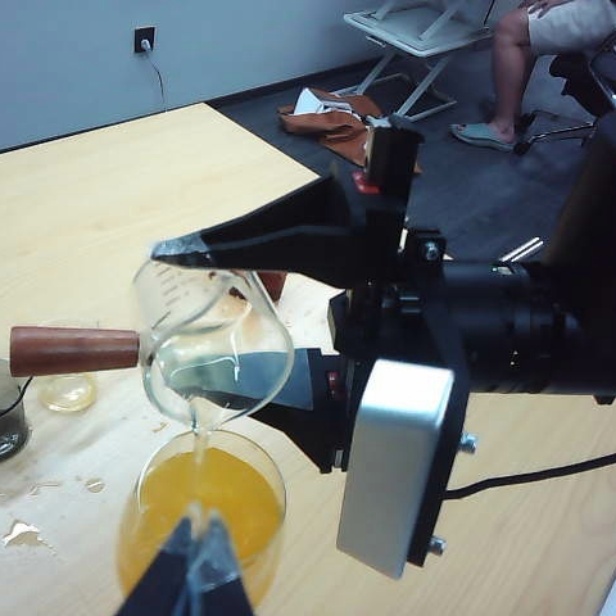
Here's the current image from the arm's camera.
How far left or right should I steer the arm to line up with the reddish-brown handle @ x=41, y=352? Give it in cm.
Left: 6.9 cm

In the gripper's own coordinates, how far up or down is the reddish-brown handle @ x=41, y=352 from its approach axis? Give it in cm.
Down: 3.7 cm

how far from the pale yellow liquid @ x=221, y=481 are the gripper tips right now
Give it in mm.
About 185 mm

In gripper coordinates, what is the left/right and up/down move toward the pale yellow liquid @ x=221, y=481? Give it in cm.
Left: 0.7 cm, down: 12.5 cm

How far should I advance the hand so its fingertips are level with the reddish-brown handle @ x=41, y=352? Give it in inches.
About 4.4 in

